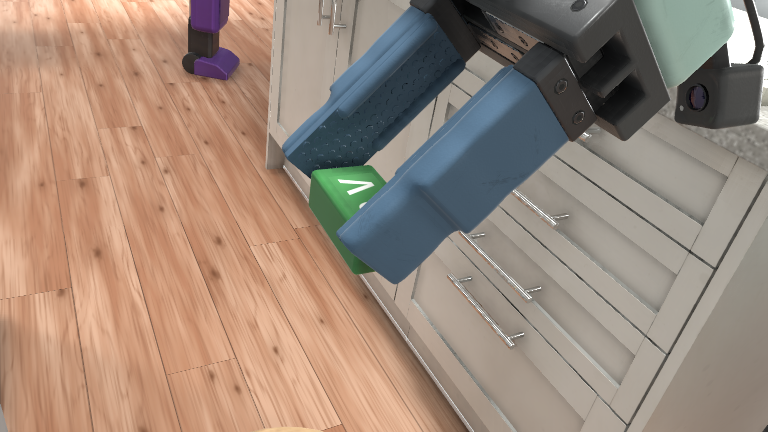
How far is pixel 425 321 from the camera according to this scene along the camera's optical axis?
1.35 m

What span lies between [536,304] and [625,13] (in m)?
0.90

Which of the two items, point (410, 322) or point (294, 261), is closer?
point (410, 322)

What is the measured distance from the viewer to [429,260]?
4.316 feet

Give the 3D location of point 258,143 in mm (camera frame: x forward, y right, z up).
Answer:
(2381, -490, 283)

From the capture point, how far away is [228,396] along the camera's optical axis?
1.35m

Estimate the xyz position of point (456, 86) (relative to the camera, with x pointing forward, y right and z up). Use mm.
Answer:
(1133, 135, 241)

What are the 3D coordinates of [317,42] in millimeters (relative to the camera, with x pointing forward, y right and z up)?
(1682, -184, 479)

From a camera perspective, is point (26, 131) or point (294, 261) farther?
point (26, 131)

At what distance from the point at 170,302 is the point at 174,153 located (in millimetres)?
815

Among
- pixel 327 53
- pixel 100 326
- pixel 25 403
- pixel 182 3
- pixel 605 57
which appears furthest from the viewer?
pixel 182 3

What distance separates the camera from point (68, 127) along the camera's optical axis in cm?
226.0

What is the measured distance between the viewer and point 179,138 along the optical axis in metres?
2.32

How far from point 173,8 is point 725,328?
3.64 meters

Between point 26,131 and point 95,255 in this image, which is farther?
point 26,131

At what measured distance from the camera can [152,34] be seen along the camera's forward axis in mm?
3241

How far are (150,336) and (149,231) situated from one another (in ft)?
1.45

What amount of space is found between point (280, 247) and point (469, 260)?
82.0cm

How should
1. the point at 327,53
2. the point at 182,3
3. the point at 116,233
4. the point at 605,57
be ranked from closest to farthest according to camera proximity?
the point at 605,57 → the point at 327,53 → the point at 116,233 → the point at 182,3

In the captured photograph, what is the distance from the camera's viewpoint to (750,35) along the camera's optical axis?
872 mm

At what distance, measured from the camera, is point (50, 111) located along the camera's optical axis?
7.688 feet

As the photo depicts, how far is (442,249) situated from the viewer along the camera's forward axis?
1.25 metres

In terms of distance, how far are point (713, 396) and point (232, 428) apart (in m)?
0.91
